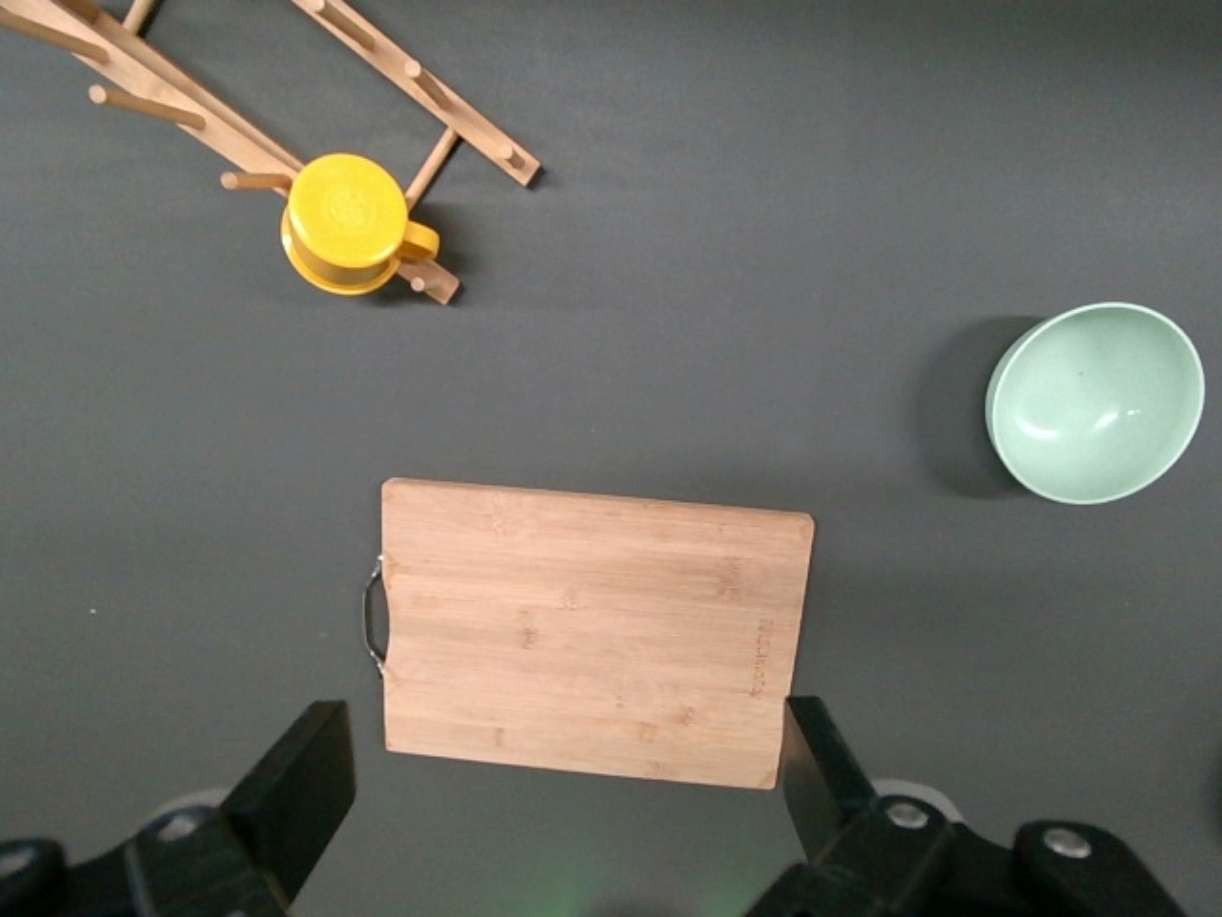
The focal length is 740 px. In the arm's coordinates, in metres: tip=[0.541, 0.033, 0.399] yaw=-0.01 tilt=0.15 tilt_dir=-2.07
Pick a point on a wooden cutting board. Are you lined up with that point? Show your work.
Wooden cutting board: pixel (596, 635)
Spot straight below the gripper: (640, 432)
Offset right in the image: about -0.036 m
Offset up in the image: about -0.160 m
Image right, in the arm's axes = (cos(yaw), sin(yaw)) = (cos(-0.01), sin(-0.01)) = (1.000, -0.010)
Image up, in the arm's axes = (-sin(yaw), cos(yaw)) = (0.010, 1.000)
Move = offset right * image right + offset up * image up = -0.036 * (1.000, -0.010) + (-0.160) * (0.010, 1.000) = (-0.038, -0.160) m
Target = tip + move = (0.541, 0.033) + (-0.038, -0.160) = (0.503, -0.127) m
Length of the move = sqrt((-0.038)^2 + (-0.160)^2) = 0.164 m
Lined up (within 0.02 m)? 0.164 >= 0.02, so no
